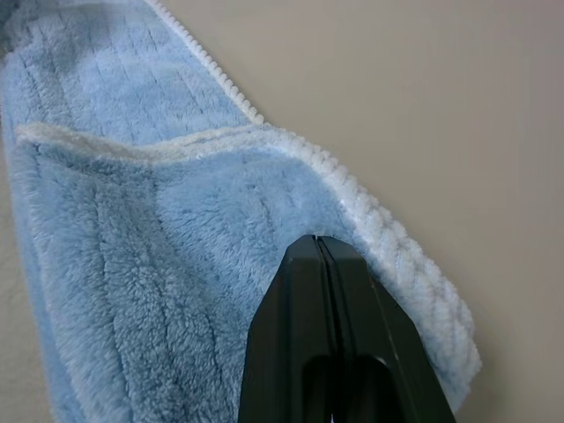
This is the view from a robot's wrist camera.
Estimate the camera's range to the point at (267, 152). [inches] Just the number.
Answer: 4.6
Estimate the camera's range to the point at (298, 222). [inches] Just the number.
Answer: 3.9
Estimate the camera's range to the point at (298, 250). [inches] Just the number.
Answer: 3.1
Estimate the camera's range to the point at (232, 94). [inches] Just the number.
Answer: 6.0
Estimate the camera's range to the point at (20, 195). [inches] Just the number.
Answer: 3.7
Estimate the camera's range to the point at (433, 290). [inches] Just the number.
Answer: 3.1
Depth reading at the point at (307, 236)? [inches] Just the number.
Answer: 3.4
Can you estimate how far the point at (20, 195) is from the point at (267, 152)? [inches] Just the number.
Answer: 2.8
